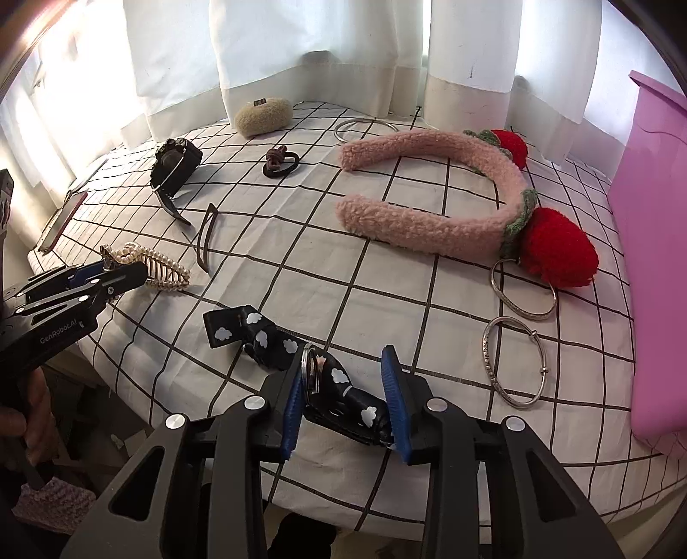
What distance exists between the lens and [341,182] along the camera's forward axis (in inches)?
8.14

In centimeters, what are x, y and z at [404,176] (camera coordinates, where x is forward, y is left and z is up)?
(20.7, -5.1, 10.0)

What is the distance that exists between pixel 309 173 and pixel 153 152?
365mm

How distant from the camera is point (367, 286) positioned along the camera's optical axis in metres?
0.15

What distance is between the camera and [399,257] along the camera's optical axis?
6.42 inches

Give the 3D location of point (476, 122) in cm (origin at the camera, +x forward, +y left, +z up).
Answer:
(22.0, -14.5, 18.8)

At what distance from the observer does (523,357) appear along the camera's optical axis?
4.84 inches

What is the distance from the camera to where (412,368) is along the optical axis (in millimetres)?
128

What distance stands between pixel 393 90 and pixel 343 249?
233 millimetres

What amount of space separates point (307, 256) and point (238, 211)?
0.08m

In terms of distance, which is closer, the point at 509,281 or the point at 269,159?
the point at 509,281

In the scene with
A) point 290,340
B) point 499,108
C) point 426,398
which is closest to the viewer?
point 426,398

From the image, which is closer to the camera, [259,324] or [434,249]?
[259,324]

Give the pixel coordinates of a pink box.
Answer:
[652,257]

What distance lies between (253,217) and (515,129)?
14.34 inches

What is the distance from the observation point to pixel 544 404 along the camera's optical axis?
10.7cm

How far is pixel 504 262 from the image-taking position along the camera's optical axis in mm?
156

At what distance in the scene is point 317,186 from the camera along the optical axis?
0.20 m
